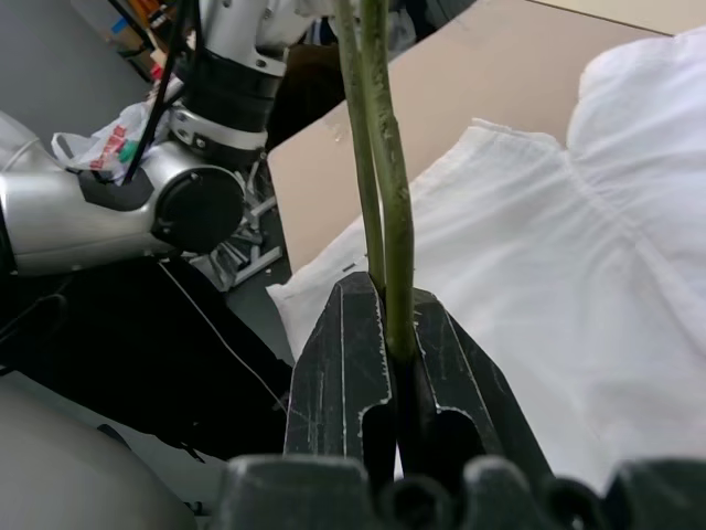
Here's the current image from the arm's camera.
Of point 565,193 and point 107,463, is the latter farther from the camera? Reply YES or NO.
NO

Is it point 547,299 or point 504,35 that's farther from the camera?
point 504,35

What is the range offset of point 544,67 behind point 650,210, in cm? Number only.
16.5

